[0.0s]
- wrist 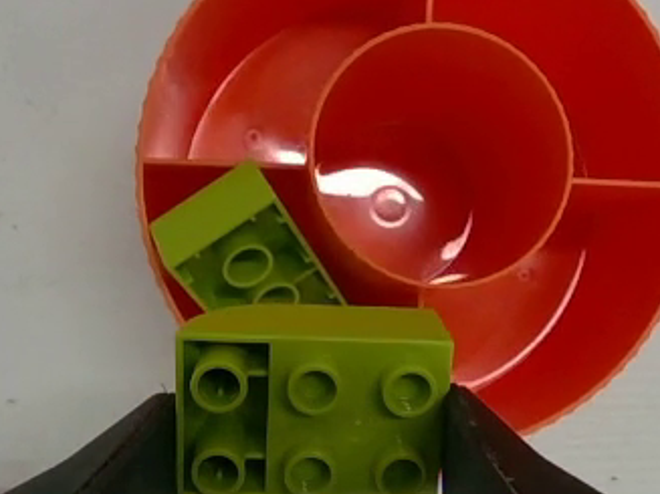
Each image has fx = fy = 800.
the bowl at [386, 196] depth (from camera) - 282 millimeters
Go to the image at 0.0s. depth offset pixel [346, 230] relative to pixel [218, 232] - 88 millimeters
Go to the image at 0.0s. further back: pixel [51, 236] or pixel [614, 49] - pixel [51, 236]
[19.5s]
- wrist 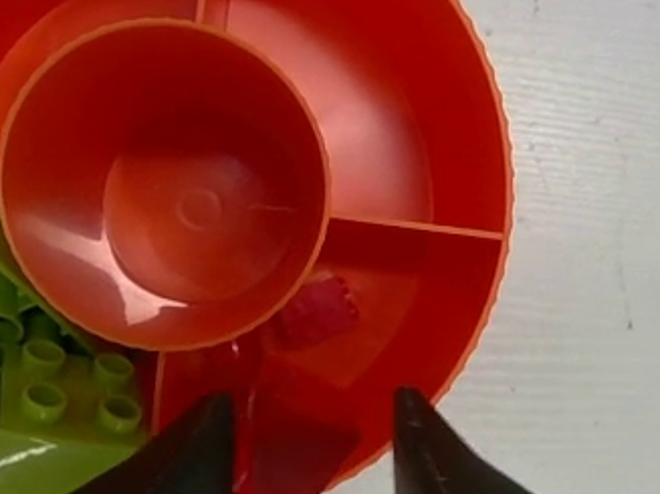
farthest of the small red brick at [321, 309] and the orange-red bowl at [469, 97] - the small red brick
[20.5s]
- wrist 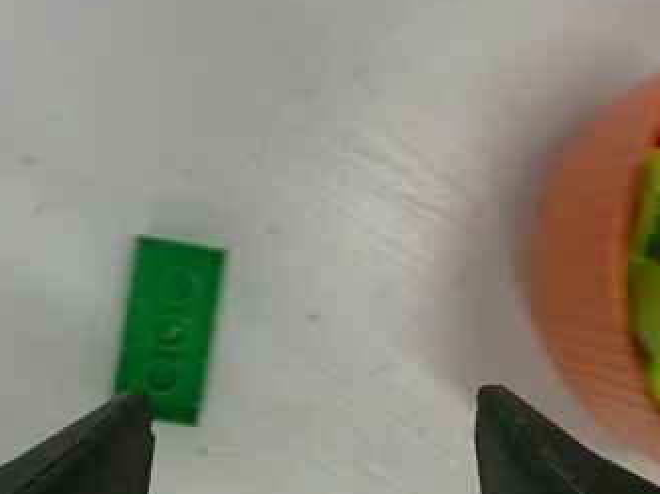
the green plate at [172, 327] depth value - 280 millimeters
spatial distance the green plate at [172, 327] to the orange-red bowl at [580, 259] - 139 millimeters
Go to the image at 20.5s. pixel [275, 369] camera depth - 291 millimeters
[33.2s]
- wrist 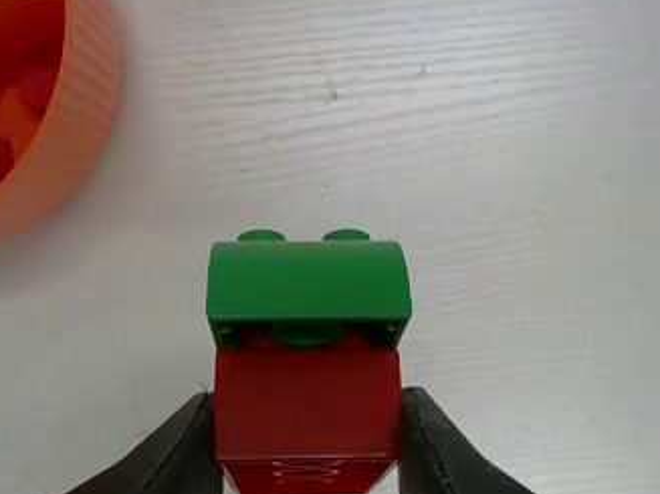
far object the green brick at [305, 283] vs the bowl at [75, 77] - the bowl
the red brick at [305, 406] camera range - 132 millimeters
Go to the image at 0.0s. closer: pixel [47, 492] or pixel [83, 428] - pixel [47, 492]
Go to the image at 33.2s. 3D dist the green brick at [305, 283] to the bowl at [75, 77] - 150 millimeters
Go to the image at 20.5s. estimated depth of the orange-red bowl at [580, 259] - 231 millimeters
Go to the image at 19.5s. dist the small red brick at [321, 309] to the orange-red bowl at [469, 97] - 75 millimeters
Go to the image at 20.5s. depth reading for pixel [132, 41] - 292 millimeters
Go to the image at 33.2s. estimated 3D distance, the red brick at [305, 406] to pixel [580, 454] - 247 millimeters
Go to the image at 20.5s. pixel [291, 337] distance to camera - 292 millimeters
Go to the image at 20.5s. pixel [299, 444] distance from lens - 291 millimeters
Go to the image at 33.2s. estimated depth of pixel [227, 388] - 132 millimeters
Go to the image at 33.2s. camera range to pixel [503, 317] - 339 millimeters
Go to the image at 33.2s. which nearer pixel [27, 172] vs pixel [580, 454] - pixel [27, 172]
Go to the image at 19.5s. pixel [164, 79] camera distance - 185 millimeters
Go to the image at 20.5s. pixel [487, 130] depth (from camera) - 303 millimeters
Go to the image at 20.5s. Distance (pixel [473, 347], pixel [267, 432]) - 83 millimeters
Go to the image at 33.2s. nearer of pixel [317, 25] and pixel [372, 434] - pixel [372, 434]
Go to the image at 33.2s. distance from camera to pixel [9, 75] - 297 millimeters
